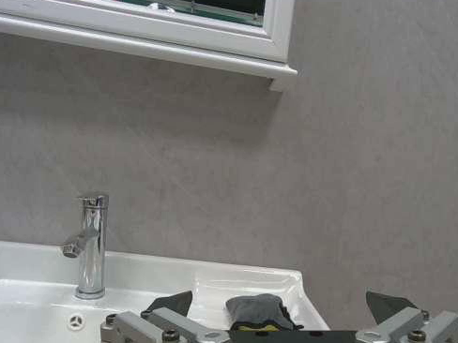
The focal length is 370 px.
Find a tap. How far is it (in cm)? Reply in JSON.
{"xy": [85, 245], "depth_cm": 58.5}
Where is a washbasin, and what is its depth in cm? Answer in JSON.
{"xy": [32, 334], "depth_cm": 60.0}
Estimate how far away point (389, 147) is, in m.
0.78
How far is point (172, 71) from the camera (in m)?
0.71
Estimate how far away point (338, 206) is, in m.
0.78
